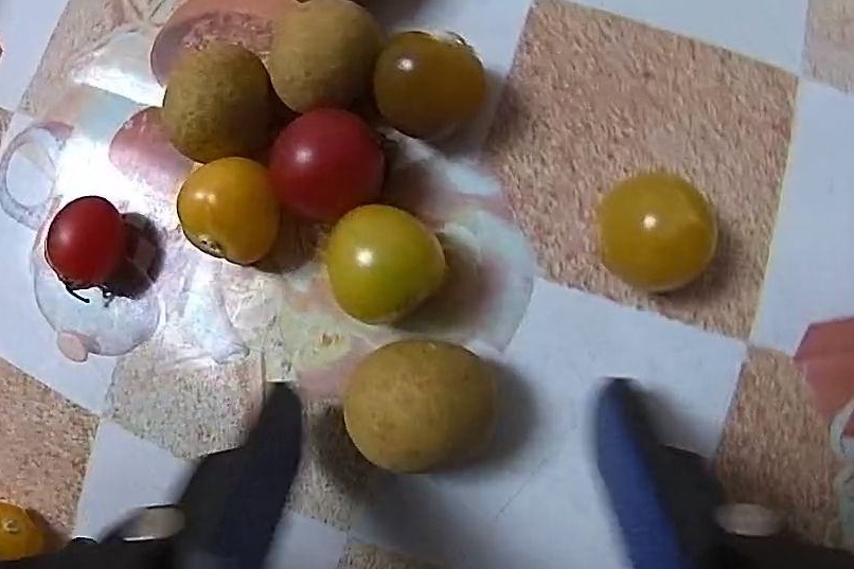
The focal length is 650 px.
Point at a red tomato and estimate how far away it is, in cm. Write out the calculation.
Location: (323, 162)
Endpoints: (274, 190), (376, 137)
Size in the image = √((376 − 274)² + (190 − 137)²) = 115 px
True size ≈ 2.3 cm
Distance = focal length × true size ÷ size in the image = 650 × 2.3 ÷ 115 = 13.0 cm
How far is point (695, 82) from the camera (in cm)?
13.6
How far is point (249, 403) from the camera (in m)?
0.132
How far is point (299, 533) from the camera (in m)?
0.125
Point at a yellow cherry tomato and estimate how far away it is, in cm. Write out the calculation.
Location: (653, 219)
Endpoints: (651, 171), (663, 292)
Size in the image = √((663 − 651)² + (292 − 171)²) = 122 px
True size ≈ 2.2 cm
Distance = focal length × true size ÷ size in the image = 650 × 2.2 ÷ 122 = 11.7 cm
